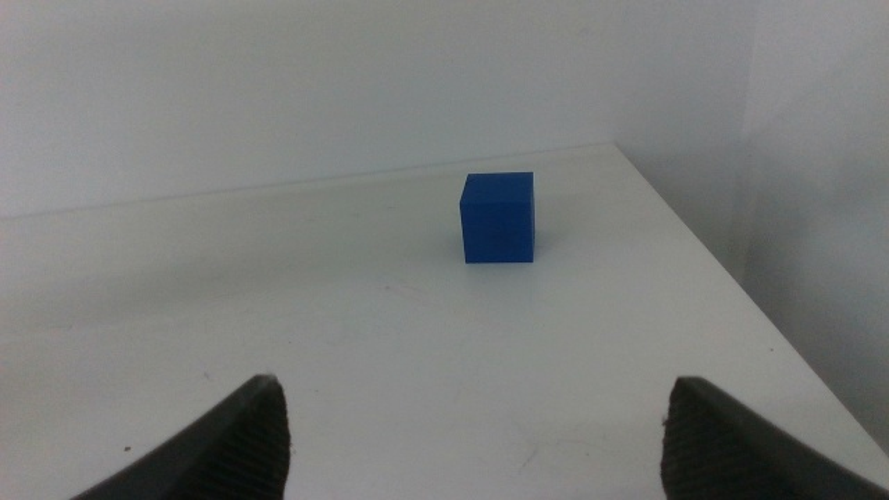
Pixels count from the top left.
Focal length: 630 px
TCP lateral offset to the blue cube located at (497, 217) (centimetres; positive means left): -3.1
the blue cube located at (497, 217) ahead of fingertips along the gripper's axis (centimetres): 31.4
